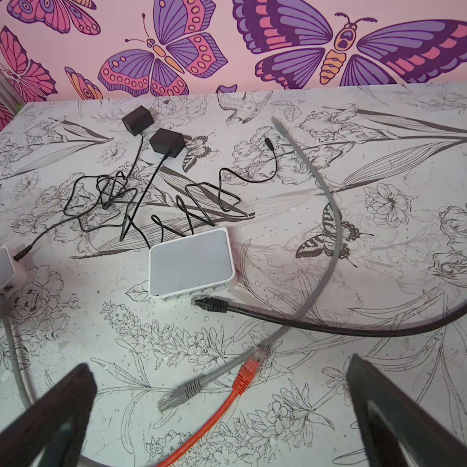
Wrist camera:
### Work out how far left or right the grey plug located at (179, 394) is from the claw. A rough figure will do.
left 4 centimeters

### Which of the orange plug located at (244, 374) or the black plug located at (209, 304) is nearest the gripper's fingertips?
the orange plug

### Tell me the along-axis distance from the gripper's tips to the grey plug located at (179, 394). A rough figure will do.
10 centimeters

